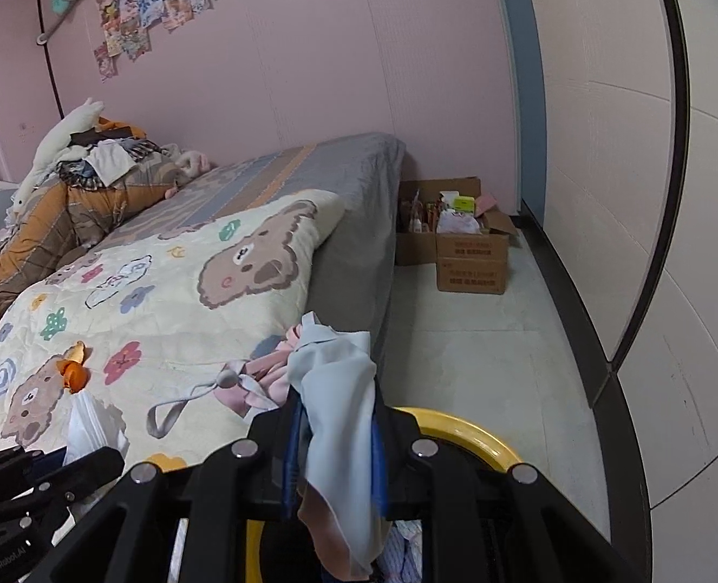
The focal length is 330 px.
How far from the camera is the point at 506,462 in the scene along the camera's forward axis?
249 mm

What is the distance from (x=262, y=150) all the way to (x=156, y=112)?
2.554 feet

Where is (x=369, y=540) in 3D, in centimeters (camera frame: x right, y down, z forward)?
(0.4, 7.1, 7.6)

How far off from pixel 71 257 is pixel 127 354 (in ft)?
3.648

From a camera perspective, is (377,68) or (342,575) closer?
(342,575)

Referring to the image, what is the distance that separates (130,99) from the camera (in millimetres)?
1474

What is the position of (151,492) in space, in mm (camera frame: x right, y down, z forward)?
(-47, 46, 55)

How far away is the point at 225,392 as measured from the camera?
12.5 cm

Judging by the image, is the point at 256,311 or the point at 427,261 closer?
the point at 256,311

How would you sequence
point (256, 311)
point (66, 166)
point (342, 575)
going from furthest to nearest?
point (66, 166) → point (256, 311) → point (342, 575)

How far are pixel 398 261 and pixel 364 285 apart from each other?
819mm

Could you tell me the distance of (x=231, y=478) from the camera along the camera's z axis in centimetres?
6.5

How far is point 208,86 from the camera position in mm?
1423

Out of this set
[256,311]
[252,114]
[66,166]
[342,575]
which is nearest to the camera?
[342,575]

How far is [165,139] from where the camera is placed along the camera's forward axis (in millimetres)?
1644

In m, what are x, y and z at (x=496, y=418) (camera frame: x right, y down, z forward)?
(0.393, 0.353, 0.836)

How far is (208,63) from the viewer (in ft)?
4.386

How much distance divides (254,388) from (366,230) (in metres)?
0.729

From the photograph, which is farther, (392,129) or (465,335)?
(392,129)

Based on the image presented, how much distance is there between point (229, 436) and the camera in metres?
0.260

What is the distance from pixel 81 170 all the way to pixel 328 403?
1.675 meters

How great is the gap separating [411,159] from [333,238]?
1131 mm

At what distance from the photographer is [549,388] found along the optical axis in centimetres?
87.1
